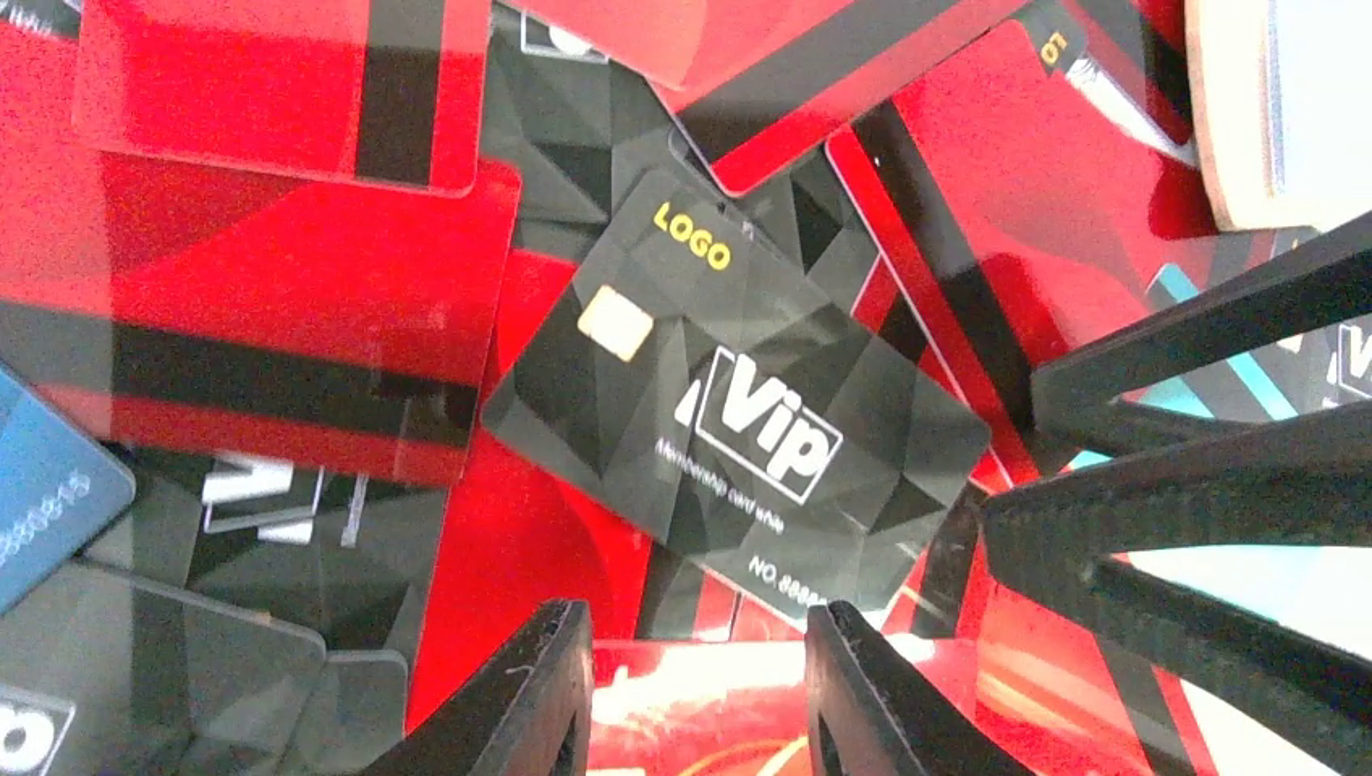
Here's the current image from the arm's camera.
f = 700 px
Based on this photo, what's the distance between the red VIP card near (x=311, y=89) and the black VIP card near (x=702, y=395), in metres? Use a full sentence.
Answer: The distance from the red VIP card near (x=311, y=89) to the black VIP card near (x=702, y=395) is 0.079 m.
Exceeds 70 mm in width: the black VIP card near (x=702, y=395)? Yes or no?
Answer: No
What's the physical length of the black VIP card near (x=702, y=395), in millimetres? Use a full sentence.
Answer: The estimate for the length of the black VIP card near (x=702, y=395) is 82 mm.
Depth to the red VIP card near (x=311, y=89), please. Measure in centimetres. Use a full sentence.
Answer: The distance from the camera to the red VIP card near (x=311, y=89) is 10.7 cm.
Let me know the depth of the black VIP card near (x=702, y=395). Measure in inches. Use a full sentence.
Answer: The black VIP card near (x=702, y=395) is at a depth of 5.0 in.
